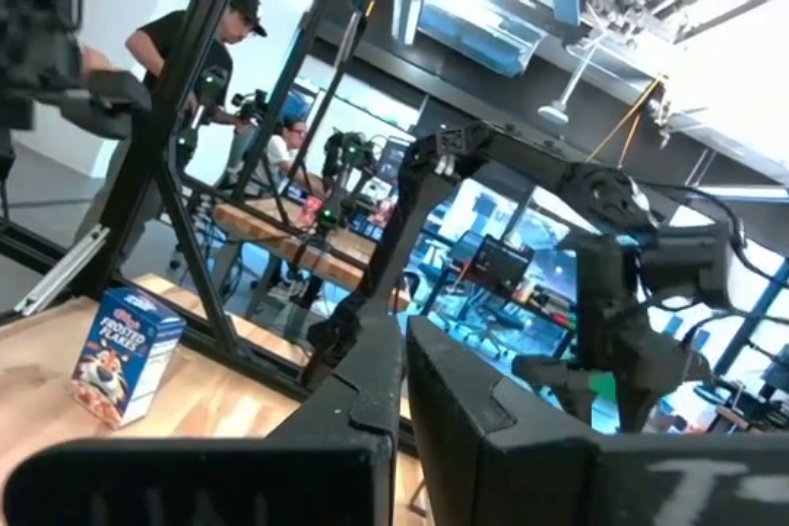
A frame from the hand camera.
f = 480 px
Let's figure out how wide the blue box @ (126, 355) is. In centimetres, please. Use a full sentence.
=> From the image, the width of the blue box @ (126, 355) is estimated at 8.3 centimetres.
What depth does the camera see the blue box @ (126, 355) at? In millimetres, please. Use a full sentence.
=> In this image, the depth of the blue box @ (126, 355) is roughly 462 millimetres.
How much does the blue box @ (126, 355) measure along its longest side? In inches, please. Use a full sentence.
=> Taking its longest dimension, the blue box @ (126, 355) measures about 5.2 inches.
